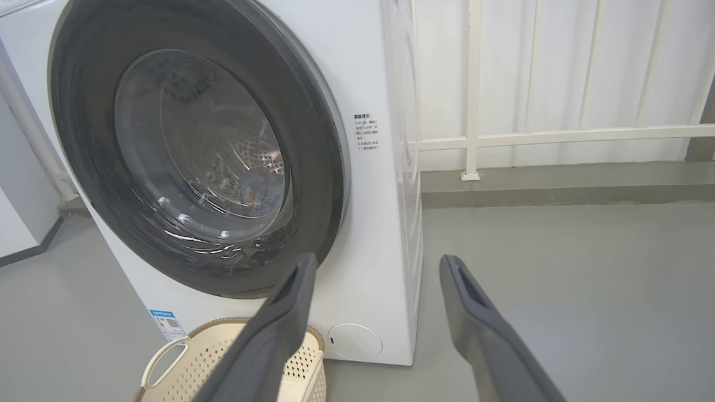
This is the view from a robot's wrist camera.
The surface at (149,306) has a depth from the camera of 66.3 centimeters.
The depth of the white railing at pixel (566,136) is 105.6 centimeters.
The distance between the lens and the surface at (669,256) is 74.8 centimeters.
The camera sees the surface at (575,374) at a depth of 51.4 centimeters.
